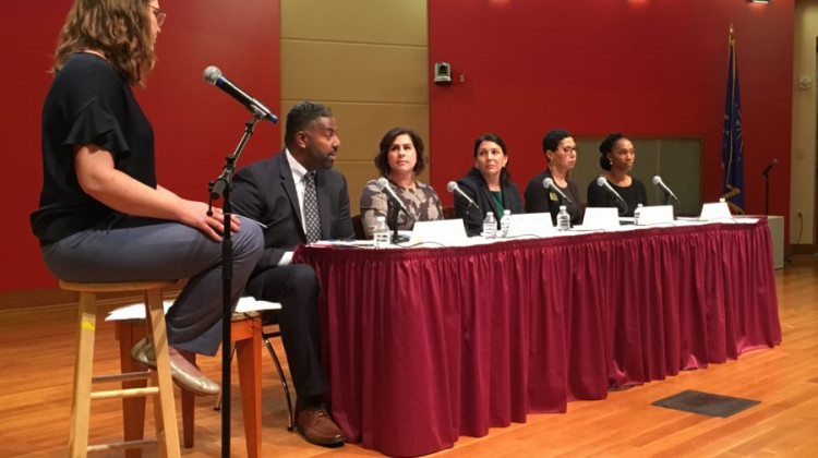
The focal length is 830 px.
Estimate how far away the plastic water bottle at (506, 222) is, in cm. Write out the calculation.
Edges: (506, 209), (503, 238)
Actual span parallel to the image plane: about 11.3 cm
Apparent span = sqrt((506 - 503)^2 + (238 - 209)^2) = 29 px
Distance from the camera = focal length * actual span / apparent span = 830 * 11.3 / 29 = 323.4 cm
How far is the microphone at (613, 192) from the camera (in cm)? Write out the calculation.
Edges: (598, 177), (627, 211)
Actual span parallel to the image plane: about 23.9 cm
Apparent span = sqrt((627 - 598)^2 + (211 - 177)^2) = 45 px
Distance from the camera = focal length * actual span / apparent span = 830 * 23.9 / 45 = 440.8 cm
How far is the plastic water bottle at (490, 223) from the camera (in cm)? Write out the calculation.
Edges: (491, 211), (488, 238)
Actual span parallel to the image plane: about 10.6 cm
Apparent span = sqrt((491 - 488)^2 + (238 - 211)^2) = 27 px
Distance from the camera = focal length * actual span / apparent span = 830 * 10.6 / 27 = 325.9 cm
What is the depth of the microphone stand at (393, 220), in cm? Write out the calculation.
Edges: (392, 197), (392, 242)
Actual span parallel to the image plane: about 20.0 cm
Apparent span = 242 - 197 = 45 px
Distance from the camera = focal length * actual span / apparent span = 830 * 20.0 / 45 = 368.9 cm
